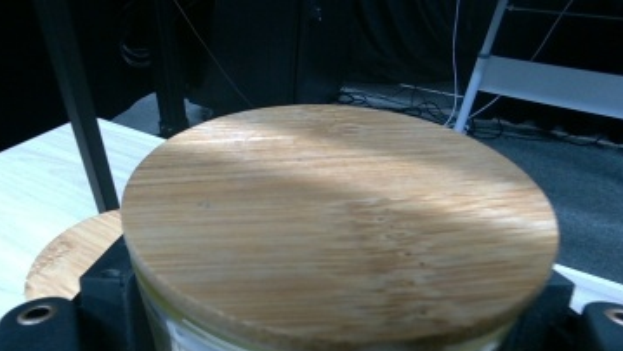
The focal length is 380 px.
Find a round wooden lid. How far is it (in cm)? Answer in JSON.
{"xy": [341, 231], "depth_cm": 6.1}
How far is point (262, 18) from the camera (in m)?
1.399
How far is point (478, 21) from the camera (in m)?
1.573
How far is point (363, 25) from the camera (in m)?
1.916
